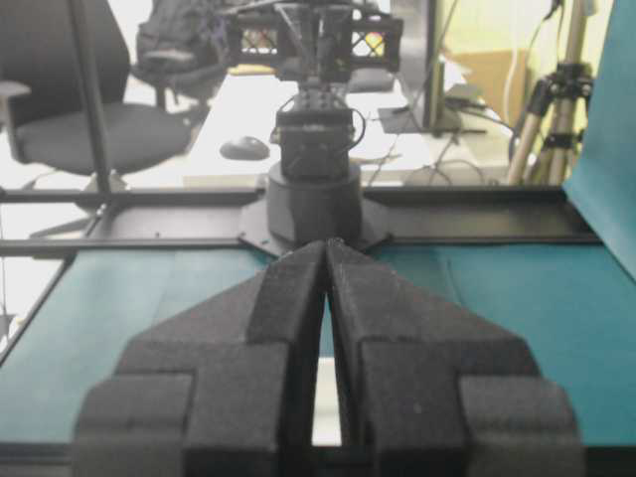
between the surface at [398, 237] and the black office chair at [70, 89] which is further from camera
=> Probably the black office chair at [70, 89].
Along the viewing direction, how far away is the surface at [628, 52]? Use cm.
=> The depth is 78.4 centimeters.
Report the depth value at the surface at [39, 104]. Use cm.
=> Maybe 276.3 centimeters.
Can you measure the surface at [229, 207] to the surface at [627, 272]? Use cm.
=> Looks like 56.9 centimeters.
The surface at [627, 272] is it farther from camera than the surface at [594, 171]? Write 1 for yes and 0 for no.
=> 0
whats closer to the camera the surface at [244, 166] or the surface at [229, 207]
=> The surface at [229, 207], it seems.
